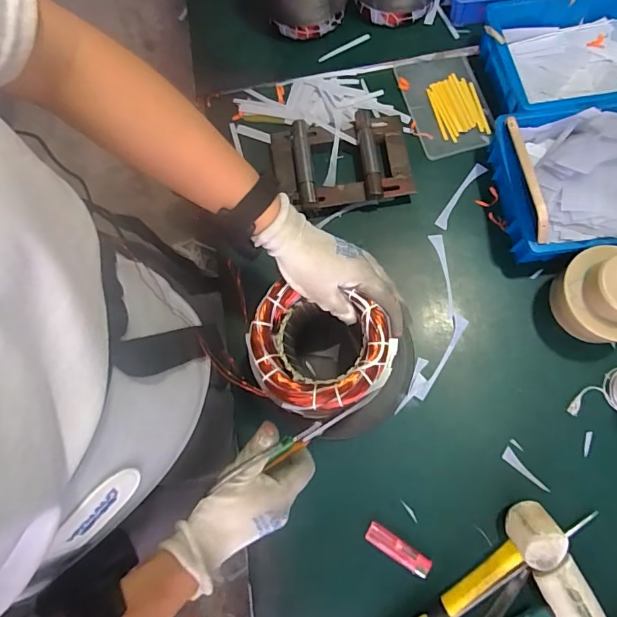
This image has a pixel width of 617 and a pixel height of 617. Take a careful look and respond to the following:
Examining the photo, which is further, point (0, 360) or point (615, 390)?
point (615, 390)

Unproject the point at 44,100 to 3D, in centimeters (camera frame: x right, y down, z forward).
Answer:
(-18.7, -15.1, 31.9)

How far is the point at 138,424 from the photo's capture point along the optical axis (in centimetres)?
36.9

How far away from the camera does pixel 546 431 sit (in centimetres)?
53.8

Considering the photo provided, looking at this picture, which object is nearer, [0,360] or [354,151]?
[0,360]

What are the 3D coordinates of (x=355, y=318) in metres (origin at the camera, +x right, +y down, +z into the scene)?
(0.051, 0.008, 0.445)

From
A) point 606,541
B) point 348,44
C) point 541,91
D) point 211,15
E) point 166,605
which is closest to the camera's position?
point 166,605

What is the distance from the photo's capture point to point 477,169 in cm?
61.5

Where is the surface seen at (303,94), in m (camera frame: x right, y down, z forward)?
(-0.007, -0.351, 0.677)

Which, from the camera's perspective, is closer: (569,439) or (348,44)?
(569,439)

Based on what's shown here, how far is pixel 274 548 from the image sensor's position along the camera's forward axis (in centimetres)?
56.5

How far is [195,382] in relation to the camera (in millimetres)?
431

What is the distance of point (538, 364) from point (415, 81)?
468 millimetres

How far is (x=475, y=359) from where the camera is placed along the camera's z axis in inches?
22.31

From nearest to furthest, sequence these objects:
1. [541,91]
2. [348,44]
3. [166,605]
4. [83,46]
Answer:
1. [83,46]
2. [166,605]
3. [541,91]
4. [348,44]

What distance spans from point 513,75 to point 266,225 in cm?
43.5

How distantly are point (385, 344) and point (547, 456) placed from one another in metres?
0.289

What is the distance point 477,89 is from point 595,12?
213 millimetres

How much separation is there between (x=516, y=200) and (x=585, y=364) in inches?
9.06

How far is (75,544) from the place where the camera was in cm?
37.4

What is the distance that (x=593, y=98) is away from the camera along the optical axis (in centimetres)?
51.6

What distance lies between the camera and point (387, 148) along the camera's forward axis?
605mm

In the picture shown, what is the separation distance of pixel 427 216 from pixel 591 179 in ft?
0.718
